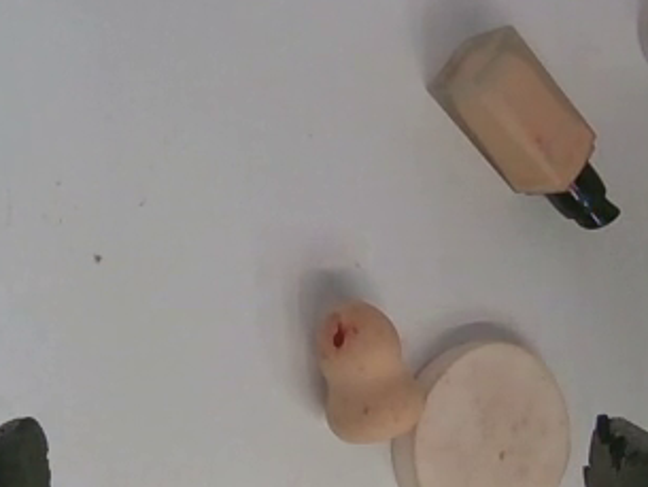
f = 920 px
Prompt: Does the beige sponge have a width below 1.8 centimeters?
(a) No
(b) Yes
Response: a

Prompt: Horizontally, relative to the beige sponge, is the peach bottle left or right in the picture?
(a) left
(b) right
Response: b

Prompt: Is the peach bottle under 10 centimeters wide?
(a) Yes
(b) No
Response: a

